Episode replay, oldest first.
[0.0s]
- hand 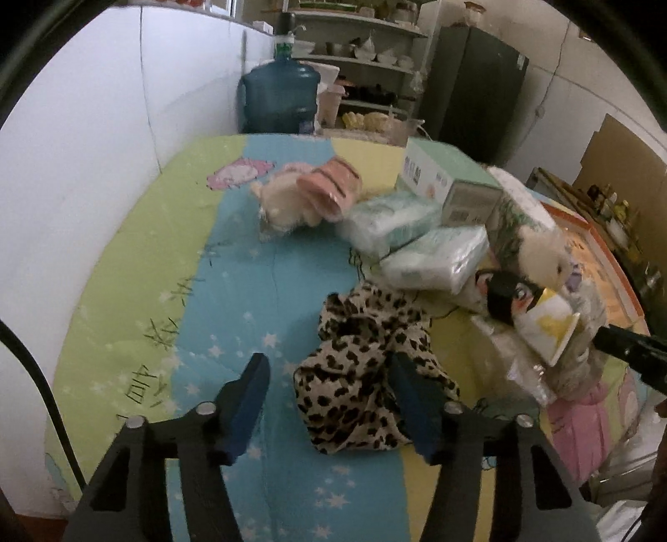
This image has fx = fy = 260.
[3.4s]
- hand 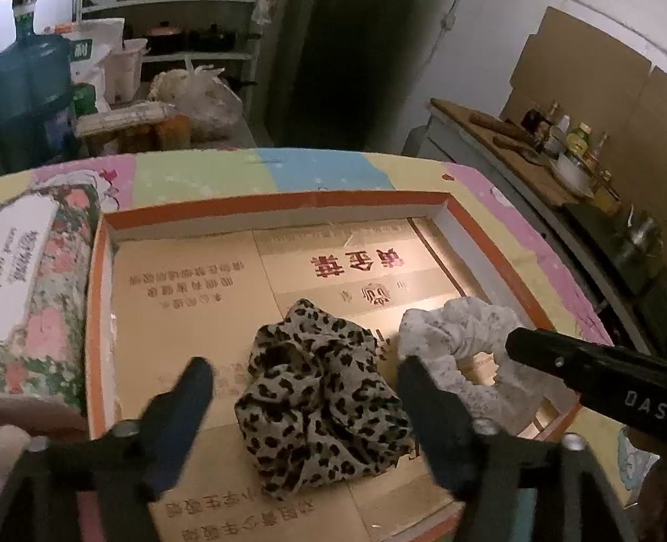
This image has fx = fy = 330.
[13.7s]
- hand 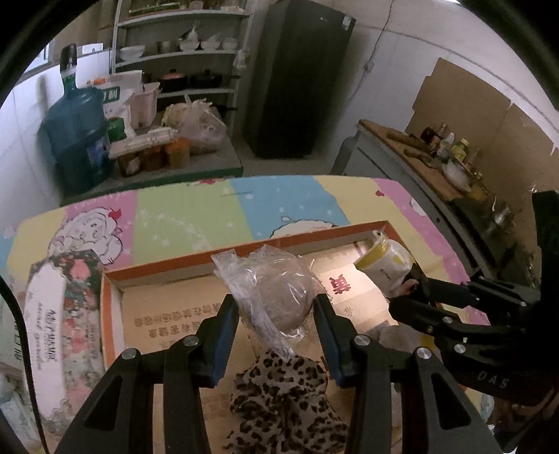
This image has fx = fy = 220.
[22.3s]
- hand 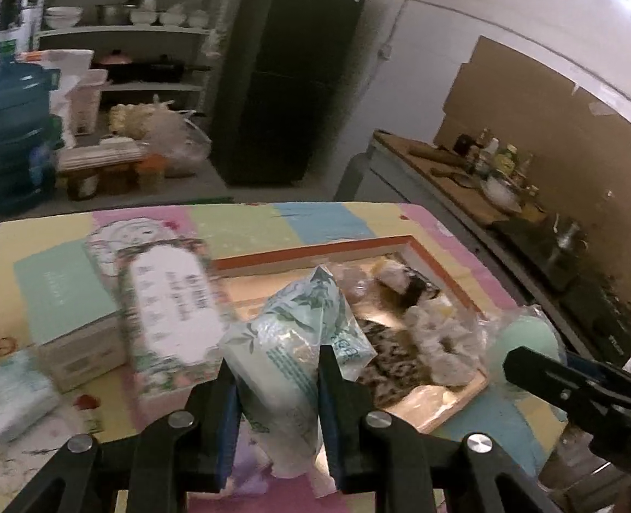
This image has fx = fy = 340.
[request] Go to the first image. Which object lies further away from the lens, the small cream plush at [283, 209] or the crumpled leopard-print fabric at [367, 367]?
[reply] small cream plush
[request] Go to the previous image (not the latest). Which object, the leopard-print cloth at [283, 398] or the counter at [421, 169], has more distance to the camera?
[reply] counter
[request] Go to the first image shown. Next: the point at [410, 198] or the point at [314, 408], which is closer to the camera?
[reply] point at [314, 408]
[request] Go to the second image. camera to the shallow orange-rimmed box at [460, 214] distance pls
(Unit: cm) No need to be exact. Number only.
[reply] 29
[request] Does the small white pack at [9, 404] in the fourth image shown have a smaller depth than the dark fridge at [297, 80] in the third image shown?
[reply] Yes.
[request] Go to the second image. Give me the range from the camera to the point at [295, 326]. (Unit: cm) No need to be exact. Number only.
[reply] 17
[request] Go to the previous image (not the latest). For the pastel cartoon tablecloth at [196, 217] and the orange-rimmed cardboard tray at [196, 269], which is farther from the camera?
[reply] pastel cartoon tablecloth
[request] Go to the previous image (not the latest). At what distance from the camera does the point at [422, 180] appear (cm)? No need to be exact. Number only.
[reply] 64
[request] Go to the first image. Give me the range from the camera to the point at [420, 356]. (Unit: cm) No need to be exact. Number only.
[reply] 12
